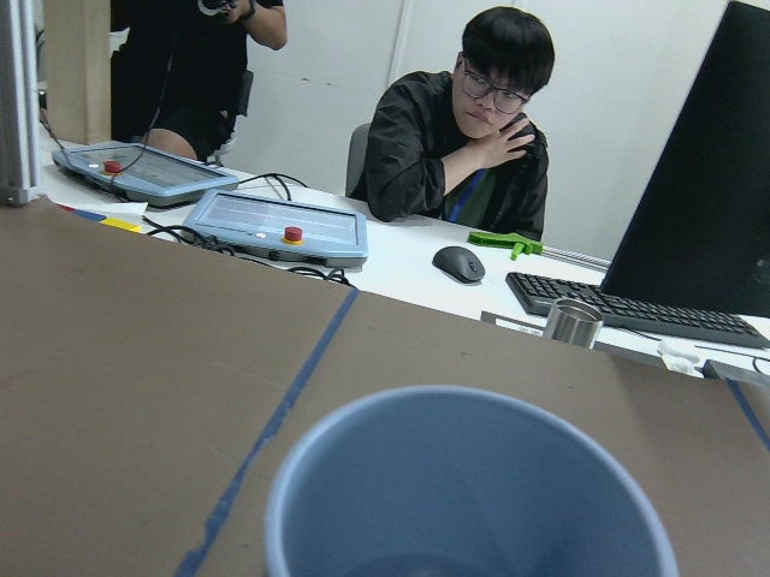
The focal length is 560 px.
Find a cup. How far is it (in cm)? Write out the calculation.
Position in the image: (573, 321)
Edges: (548, 315), (599, 328)
Size in pixels = √((599 - 548)² + (328 - 315)²) = 53 px
Actual size ≈ 5.6 cm
Distance from the camera = focal length × actual size / size in pixels = 560 × 5.6 / 53 = 59.2 cm
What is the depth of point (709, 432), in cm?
48.6
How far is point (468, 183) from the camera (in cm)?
129.4
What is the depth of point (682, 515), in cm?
38.3
